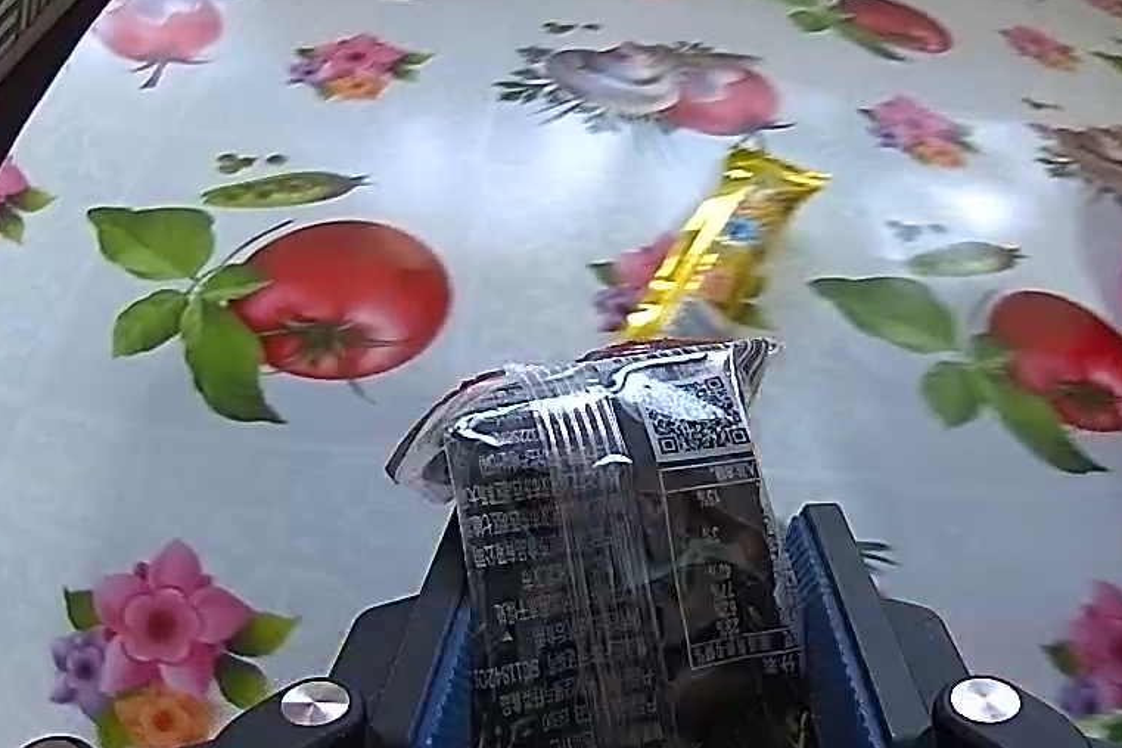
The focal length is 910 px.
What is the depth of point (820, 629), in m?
0.095
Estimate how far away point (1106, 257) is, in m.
0.347
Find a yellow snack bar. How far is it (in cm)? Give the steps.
Pixel: (705, 285)
Edge pixels: (679, 229), (763, 276)
Span in pixels = √((763 − 679)² + (276 − 229)²) = 96 px
Actual span ≈ 3.0 cm
Distance = focal length × actual span / span in pixels = 910 × 3.0 / 96 = 28.4 cm
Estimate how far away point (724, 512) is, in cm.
10.5
